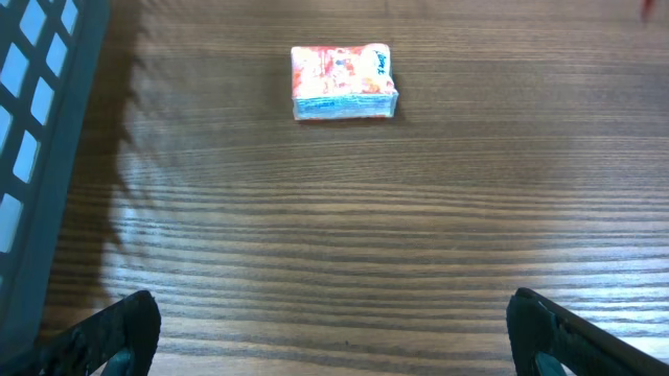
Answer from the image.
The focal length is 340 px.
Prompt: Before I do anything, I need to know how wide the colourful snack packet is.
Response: That'd be about 6.9 centimeters.

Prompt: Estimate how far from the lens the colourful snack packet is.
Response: The camera is 23.7 centimeters from the colourful snack packet.

